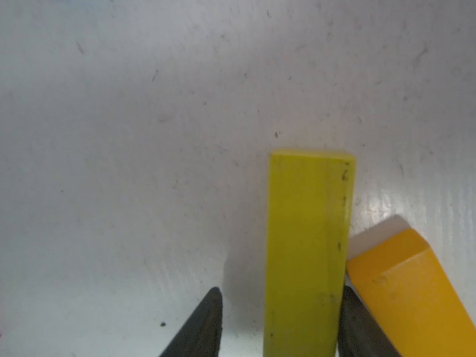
How far is the yellow block at (307,236) from where the fingertips are?
(a) 0.082 m
(b) 0.019 m
(c) 0.039 m
(d) 0.009 m

(c)

So how far away from us is the amber block at (410,288) in this picture?
(a) 0.015 m
(b) 0.076 m
(c) 0.044 m
(d) 0.026 m

(b)

Need the left-right offset of the amber block at (410,288) wrt the fingertips.
(a) left 0.044 m
(b) right 0.044 m

(b)

